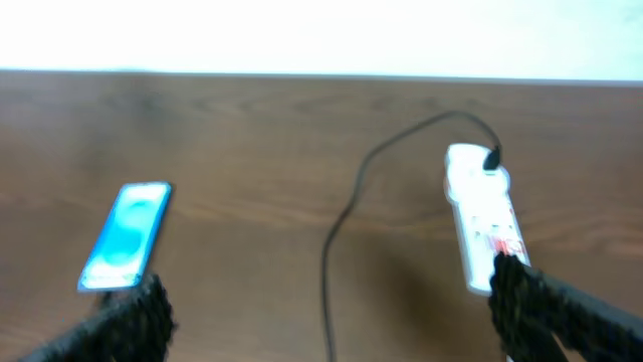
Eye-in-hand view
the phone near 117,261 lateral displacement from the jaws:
left: 25.3 cm
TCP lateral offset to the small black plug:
right: 20.4 cm
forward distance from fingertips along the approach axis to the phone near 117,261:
25.1 cm
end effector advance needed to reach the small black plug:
28.7 cm
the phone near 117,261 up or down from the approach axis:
down
